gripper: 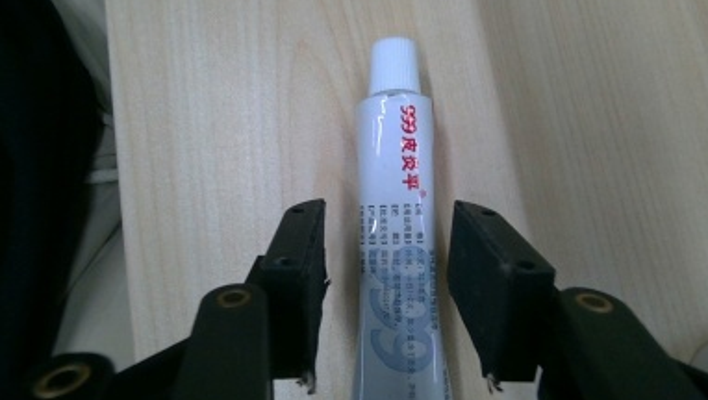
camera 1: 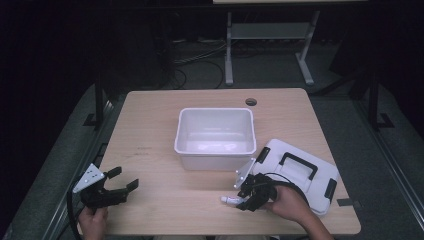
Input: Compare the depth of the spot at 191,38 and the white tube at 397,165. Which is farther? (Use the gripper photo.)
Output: The spot at 191,38.
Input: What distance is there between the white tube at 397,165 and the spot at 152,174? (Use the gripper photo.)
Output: Approx. 8.1 cm.
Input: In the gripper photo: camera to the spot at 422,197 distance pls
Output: Approx. 10.4 cm.
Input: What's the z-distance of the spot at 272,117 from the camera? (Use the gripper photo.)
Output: Approx. 13.0 cm.
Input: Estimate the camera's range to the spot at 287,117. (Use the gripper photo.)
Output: Approx. 12.9 cm.
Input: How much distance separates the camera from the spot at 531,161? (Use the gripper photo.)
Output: Approx. 12.1 cm.
